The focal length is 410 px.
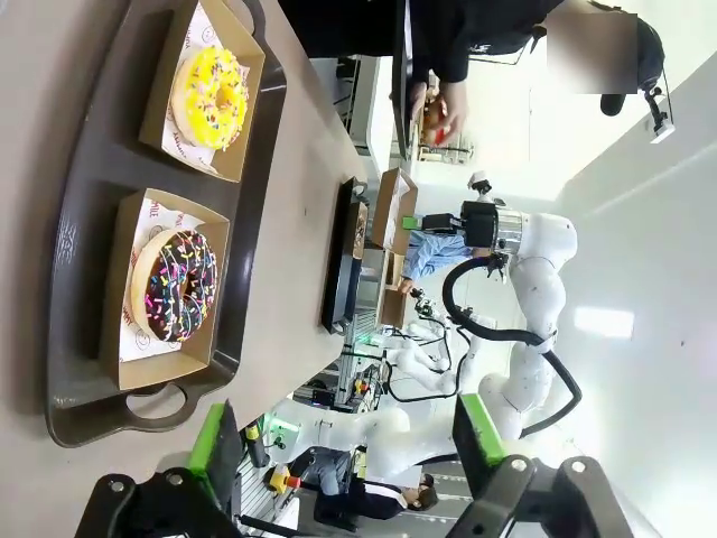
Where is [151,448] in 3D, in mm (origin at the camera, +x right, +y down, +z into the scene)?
(-200, 170, 334)

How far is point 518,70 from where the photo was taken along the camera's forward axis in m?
4.193

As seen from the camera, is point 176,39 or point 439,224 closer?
point 176,39

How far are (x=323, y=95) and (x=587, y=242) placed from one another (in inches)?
123.31

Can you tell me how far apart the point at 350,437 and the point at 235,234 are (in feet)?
2.672

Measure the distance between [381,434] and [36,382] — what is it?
99.0 cm

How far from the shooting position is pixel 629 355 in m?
2.177

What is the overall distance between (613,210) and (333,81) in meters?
2.763

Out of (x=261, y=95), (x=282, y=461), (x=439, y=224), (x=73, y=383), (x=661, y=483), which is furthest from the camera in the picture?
(x=661, y=483)

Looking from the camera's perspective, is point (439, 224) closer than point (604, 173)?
Yes

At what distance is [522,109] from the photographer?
4.167 m

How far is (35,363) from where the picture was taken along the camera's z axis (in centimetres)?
19.8

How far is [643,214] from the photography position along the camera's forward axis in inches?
88.23

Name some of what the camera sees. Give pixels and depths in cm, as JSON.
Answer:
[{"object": "yellow donut", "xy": [212, 95], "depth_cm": 29.6}]

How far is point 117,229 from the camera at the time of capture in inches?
10.10

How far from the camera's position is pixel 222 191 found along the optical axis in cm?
41.7

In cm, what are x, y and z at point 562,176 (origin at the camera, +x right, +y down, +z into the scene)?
(220.1, -104.9, 389.1)

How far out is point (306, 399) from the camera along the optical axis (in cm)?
260.4
